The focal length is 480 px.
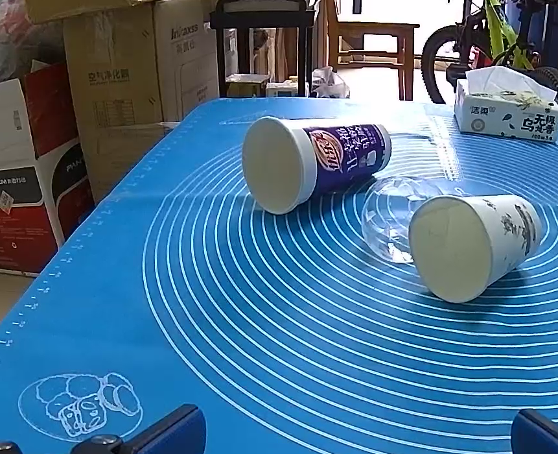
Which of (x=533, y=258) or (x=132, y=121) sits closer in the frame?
(x=533, y=258)

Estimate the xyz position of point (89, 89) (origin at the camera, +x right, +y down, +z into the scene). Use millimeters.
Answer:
(-409, -299, 956)

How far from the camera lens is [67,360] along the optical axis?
10.99 inches

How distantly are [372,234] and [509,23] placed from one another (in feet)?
3.820

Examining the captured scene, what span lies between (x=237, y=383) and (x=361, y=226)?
0.602 feet

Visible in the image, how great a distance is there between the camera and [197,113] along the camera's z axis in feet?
2.275

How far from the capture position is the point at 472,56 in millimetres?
1557

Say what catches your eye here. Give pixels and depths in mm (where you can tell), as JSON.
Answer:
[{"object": "white printed paper cup", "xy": [475, 246], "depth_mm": 272}, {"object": "purple paper cup", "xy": [316, 161], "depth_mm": 381}, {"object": "tissue box", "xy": [507, 109], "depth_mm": 549}, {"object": "bicycle", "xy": [491, 22], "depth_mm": 1297}, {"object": "clear plastic cup", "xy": [387, 223]}, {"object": "blue mat", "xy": [297, 366], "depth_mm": 263}]

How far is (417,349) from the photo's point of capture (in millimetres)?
265

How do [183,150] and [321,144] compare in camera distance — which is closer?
[321,144]

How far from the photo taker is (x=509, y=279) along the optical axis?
0.317 m

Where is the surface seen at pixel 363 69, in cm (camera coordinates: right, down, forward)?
(44.6, -89.3, 260.6)

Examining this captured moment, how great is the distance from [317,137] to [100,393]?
0.819ft

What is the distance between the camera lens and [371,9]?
285.3 centimetres

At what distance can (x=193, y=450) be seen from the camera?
0.124m

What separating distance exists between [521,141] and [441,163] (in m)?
0.152

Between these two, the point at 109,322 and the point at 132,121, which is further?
the point at 132,121

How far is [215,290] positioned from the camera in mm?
329
